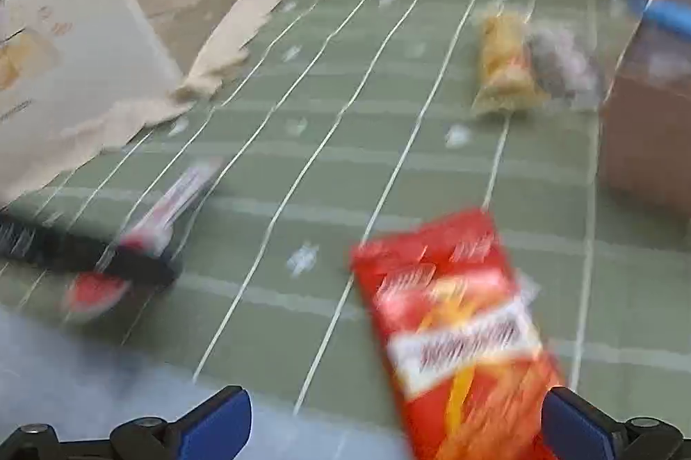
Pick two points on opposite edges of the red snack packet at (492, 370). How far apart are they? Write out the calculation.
Actual span: about 5.8 cm
Endpoints: (396, 401), (549, 353)
Span in pixels = sqrt((549 - 396)^2 + (401 - 353)^2) = 160 px
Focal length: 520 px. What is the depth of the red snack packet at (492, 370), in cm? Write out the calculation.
Distance = focal length * actual span / span in pixels = 520 * 5.8 / 160 = 18.9 cm
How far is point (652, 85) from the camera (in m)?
0.185
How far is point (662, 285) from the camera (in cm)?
19.8
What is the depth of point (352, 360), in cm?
20.3
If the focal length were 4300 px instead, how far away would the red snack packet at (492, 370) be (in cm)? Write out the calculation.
Distance = focal length * actual span / span in pixels = 4300 * 5.8 / 160 = 155.9 cm
